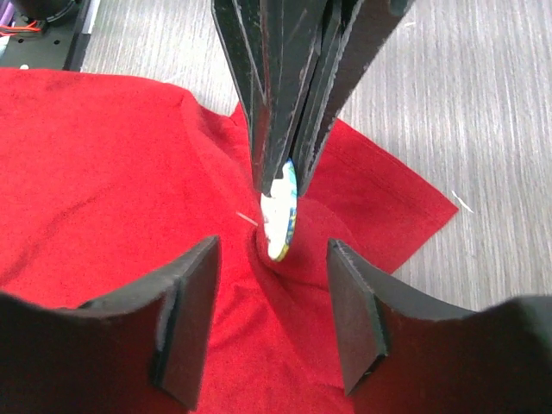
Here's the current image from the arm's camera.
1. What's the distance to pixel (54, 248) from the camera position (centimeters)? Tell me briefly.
Pixel (54, 248) lies at roughly 29 centimeters from the camera.
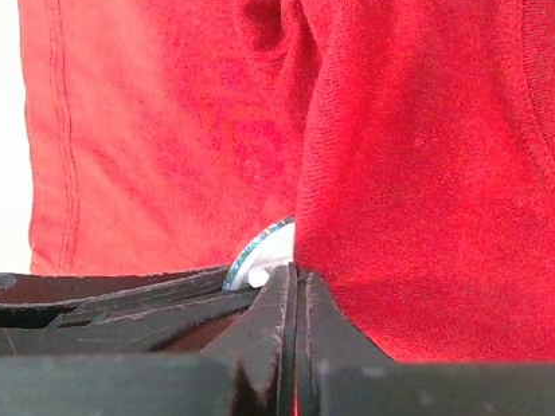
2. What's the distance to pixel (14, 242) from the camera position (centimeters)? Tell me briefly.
Pixel (14, 242) lies at roughly 32 centimeters from the camera.
